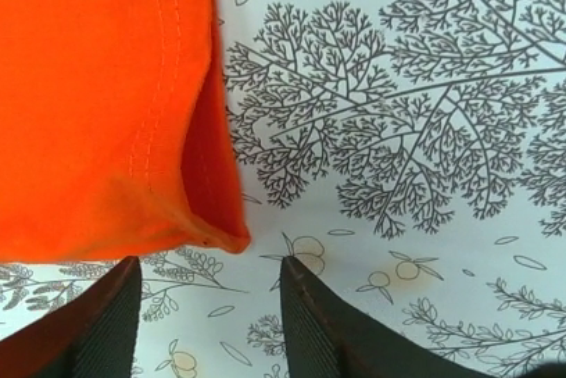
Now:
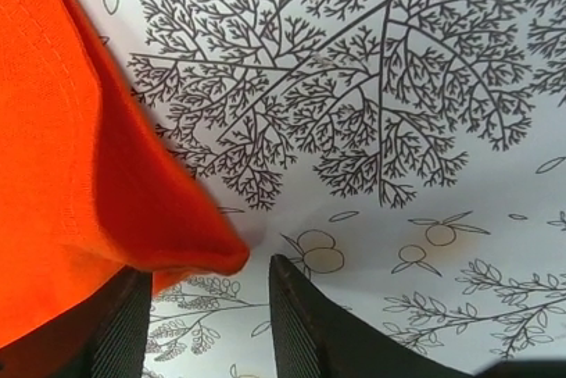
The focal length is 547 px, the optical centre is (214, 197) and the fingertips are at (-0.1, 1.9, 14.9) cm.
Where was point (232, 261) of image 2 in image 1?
[232, 242]
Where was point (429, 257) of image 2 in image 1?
[390, 286]
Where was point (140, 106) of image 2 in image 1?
[222, 86]
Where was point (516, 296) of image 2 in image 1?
[440, 336]
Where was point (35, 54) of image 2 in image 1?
[154, 8]
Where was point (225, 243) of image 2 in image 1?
[237, 226]
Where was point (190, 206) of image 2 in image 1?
[227, 185]
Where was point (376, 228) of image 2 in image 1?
[361, 250]
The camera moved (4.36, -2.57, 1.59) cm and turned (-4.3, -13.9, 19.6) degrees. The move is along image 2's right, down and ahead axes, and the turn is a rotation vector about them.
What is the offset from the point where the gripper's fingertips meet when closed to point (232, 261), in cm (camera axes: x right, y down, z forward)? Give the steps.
Match in image 1: (232, 242)
Lens distortion: small
Corrected for the turn = (232, 242) rotated by (4.3, 13.9, -19.6) degrees = (374, 170)
Parallax in x = 374 - 232 = 142 px
Pixels from centre = 374 - 214 = 160 px
Depth = (focal length * move right - pixels from centre * move ahead) / parallax = (547 * 4.36 - 160 * 1.59) / 142 = (2384.92 - 254.4) / 142 = 2130.52 / 142 = 15.0 cm
Right of the camera = (x - centre x) * depth / focal length = (232 - 214) * 15.0 / 547 = 0.5 cm
Down from the camera = (y - centre y) * depth / focal length = (261 - 197) * 15.0 / 547 = 1.8 cm
From the fingertips = (right, down, depth) - fingertips = (0.5, 1.8, 15.0) - (-0.1, 1.9, 14.9) = (0.6, -0.1, 0.1) cm
Between the fingers? yes
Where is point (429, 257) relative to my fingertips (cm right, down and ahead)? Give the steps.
Match in image 1: (390, 286)
Lens distortion: small
Corrected for the turn = (390, 286) rotated by (4.3, 13.9, -19.6) degrees = (564, 157)
Parallax in x = 564 - 429 = 135 px
Pixels from centre = 564 - 214 = 350 px
Depth = (focal length * move right - pixels from centre * move ahead) / parallax = (547 * 4.36 - 350 * 1.59) / 135 = (2384.92 - 556.5) / 135 = 1828.42 / 135 = 13.5 cm
Right of the camera = (x - centre x) * depth / focal length = (429 - 214) * 13.5 / 547 = 5.3 cm
Down from the camera = (y - centre y) * depth / focal length = (257 - 197) * 13.5 / 547 = 1.5 cm
From the fingertips = (right, down, depth) - fingertips = (5.3, 1.5, 13.5) - (-0.1, 1.9, 14.9) = (5.4, -0.4, -1.4) cm
Between the fingers? no
